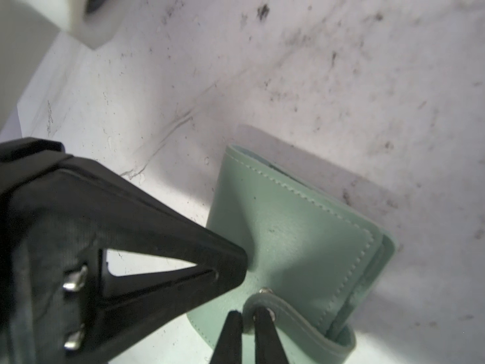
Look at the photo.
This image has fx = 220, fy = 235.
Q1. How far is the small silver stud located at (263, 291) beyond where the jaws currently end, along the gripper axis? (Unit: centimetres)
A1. 1.2 centimetres

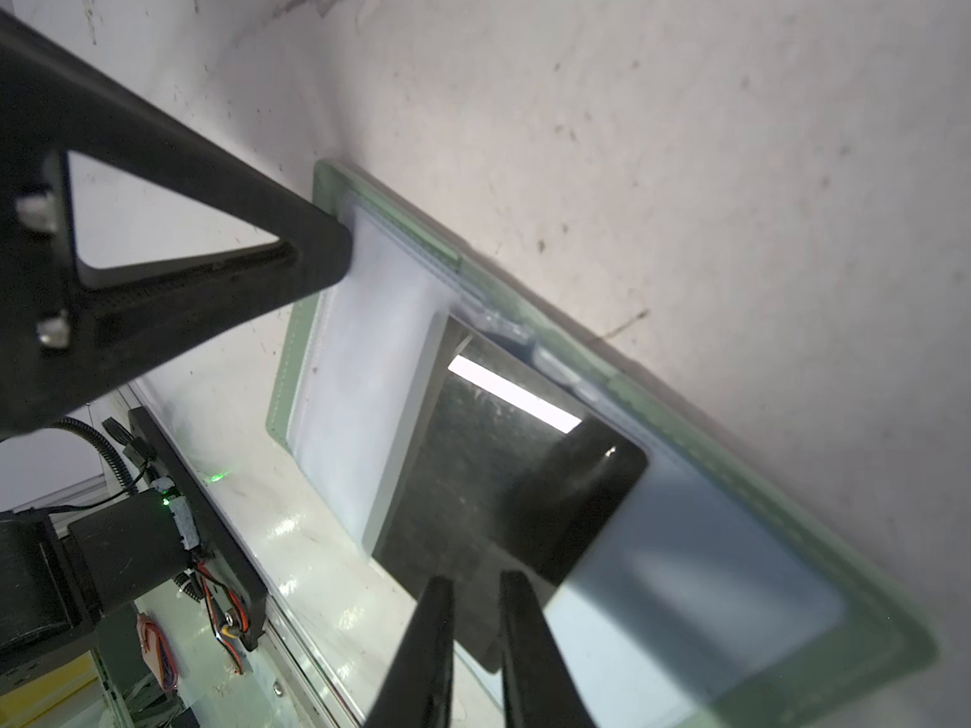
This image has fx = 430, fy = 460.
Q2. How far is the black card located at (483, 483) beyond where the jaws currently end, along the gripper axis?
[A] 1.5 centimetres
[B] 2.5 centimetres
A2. [B]

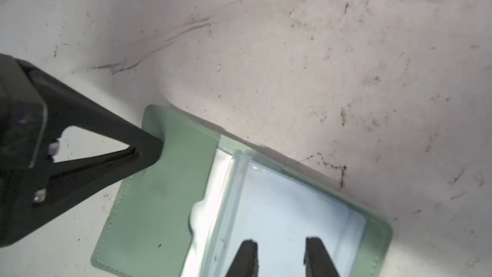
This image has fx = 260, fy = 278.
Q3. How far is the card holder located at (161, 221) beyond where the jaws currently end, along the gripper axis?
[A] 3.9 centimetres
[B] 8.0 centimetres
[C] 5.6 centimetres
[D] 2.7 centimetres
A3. [C]

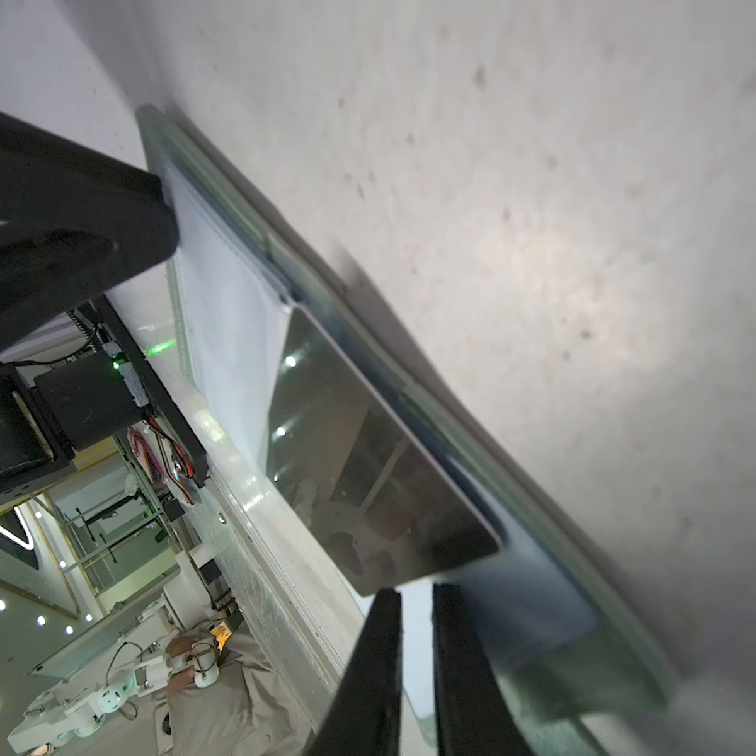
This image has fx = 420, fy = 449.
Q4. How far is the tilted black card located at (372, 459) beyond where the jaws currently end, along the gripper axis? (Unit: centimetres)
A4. 1.3 centimetres

